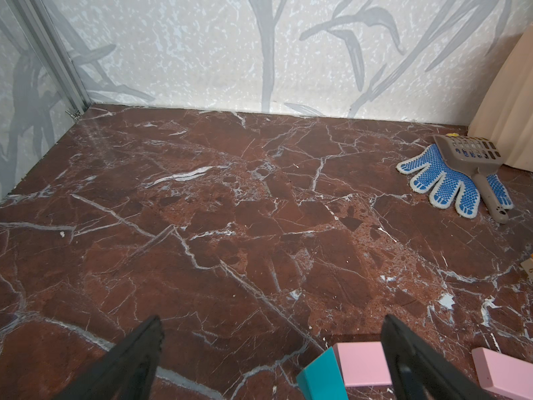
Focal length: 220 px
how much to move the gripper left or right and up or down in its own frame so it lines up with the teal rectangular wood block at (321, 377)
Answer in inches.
To line the gripper up with the teal rectangular wood block at (321, 377) in its own frame, it should move 1.6 in right and 4.2 in down.

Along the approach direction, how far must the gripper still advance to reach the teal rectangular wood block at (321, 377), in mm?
Close to 36 mm.

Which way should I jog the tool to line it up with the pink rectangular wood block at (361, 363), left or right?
It's right for the pink rectangular wood block at (361, 363).

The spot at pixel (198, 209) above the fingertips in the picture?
Yes.

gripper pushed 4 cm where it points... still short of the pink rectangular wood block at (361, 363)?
Yes.

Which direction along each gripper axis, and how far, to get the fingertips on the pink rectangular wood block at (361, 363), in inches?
In the end effector's own frame, reaching the pink rectangular wood block at (361, 363) takes a move of 3.2 in right, 4.8 in down and 2.1 in forward.

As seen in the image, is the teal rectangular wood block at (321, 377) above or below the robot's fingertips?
In the image, the teal rectangular wood block at (321, 377) is below the robot's fingertips.

